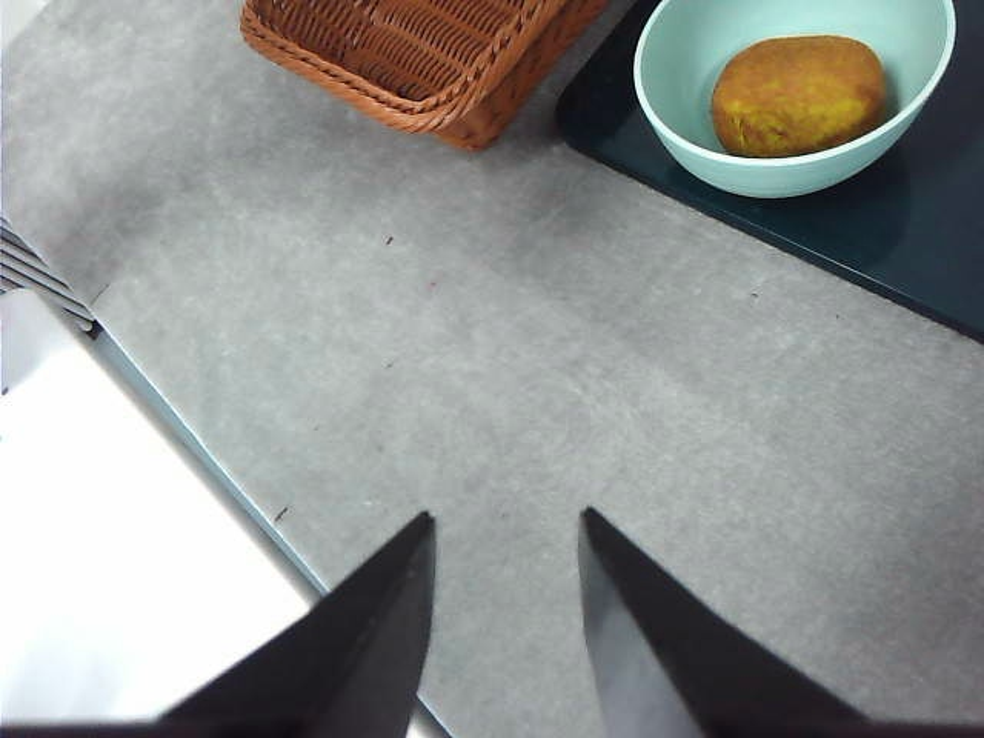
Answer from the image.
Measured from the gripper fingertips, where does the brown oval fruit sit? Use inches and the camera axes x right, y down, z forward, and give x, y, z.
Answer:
4.6, -5.5, 6.2
